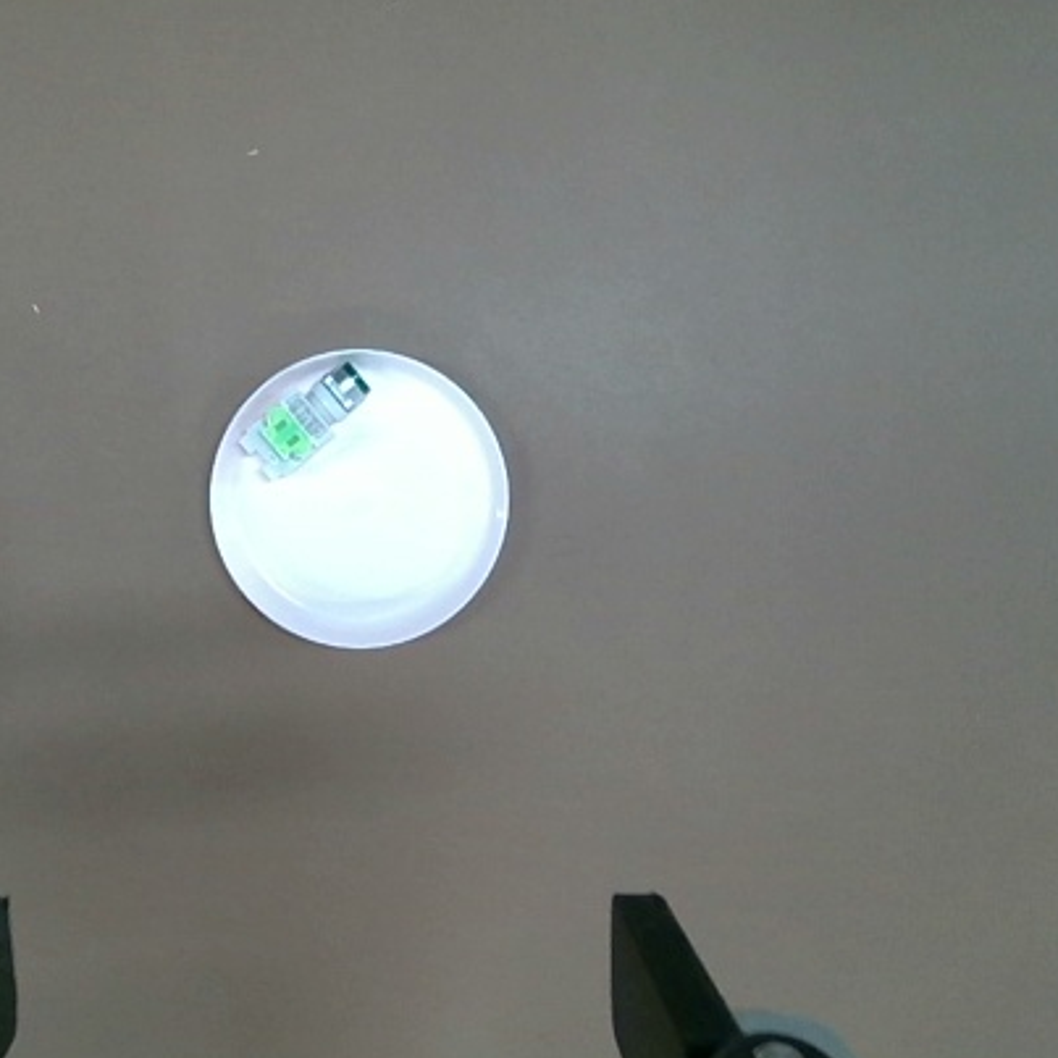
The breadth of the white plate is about 7.3 in.
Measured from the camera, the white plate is 25.4 in away.
